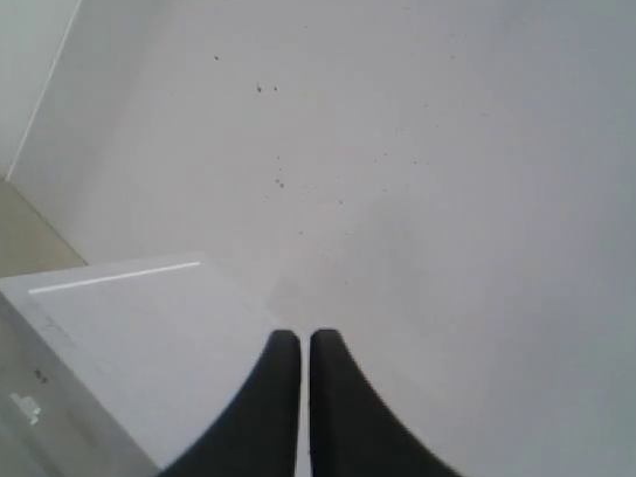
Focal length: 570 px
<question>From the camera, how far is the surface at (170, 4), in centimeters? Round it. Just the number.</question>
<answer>81</answer>
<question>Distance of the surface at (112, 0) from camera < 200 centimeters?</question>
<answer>Yes</answer>
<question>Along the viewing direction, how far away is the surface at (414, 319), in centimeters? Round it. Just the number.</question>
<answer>66</answer>
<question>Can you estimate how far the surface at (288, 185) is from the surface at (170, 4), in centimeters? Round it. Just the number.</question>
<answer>33</answer>
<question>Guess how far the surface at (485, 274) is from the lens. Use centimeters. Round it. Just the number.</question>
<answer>62</answer>
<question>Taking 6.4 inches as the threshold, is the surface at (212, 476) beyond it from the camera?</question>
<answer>No</answer>
